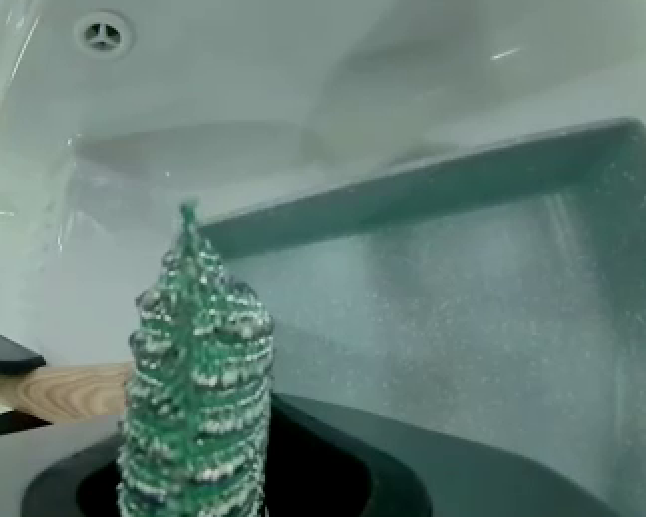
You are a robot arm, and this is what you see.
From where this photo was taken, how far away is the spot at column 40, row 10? Looks like 6.6 cm.
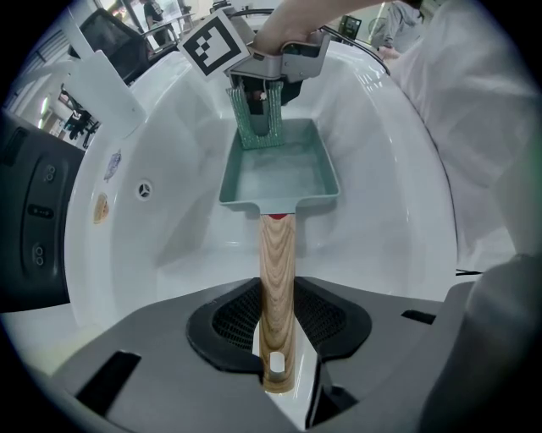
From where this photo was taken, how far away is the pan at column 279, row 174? Looks like 21.3 cm.
